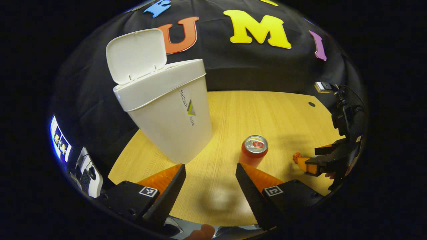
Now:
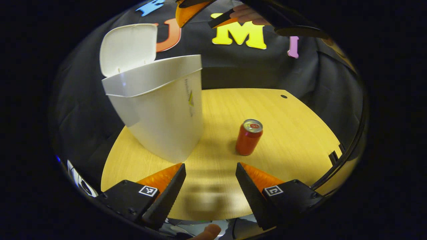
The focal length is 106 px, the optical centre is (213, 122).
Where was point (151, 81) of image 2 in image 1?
[139, 99]
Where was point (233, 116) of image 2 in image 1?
[248, 123]
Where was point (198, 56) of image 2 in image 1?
[201, 62]
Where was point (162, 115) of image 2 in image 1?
[156, 126]
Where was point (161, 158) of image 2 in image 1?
[167, 157]
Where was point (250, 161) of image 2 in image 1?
hidden
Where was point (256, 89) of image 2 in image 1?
[281, 93]
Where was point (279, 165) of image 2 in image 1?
hidden
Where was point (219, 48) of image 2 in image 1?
[238, 47]
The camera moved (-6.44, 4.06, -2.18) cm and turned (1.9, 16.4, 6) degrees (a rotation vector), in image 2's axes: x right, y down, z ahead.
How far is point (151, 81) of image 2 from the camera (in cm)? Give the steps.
Same point in image 1: (139, 99)
Lens distortion: too large to triangulate
Estimated depth ≈ 11.5 cm
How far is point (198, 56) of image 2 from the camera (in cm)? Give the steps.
Same point in image 1: (201, 62)
Lens distortion: too large to triangulate
Estimated depth ≈ 19.6 cm
